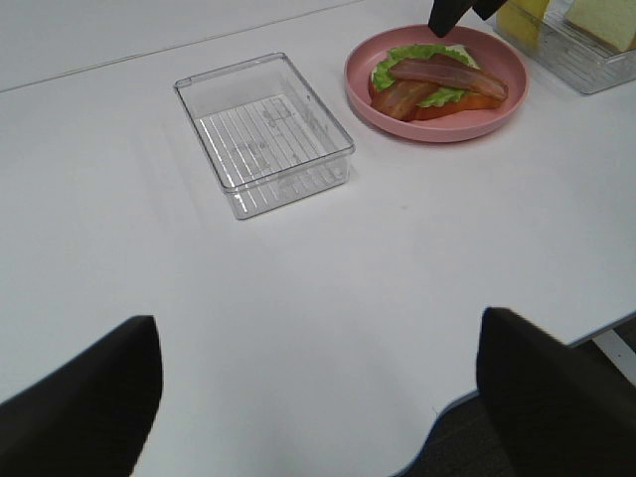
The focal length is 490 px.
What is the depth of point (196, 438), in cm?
33.9
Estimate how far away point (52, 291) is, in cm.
42.3
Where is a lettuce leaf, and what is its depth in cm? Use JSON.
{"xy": [383, 79], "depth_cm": 56.9}
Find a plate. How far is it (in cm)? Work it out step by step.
Pixel: (495, 57)
Opposite edges: (346, 83), (527, 83)
Apparent span = 527 − 346 = 181 px
Actual span ≈ 20.2 cm
Distance from the camera = focal length × actual span ÷ apparent span = 490 × 20.2 ÷ 181 = 54.7 cm
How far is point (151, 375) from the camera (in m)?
0.113
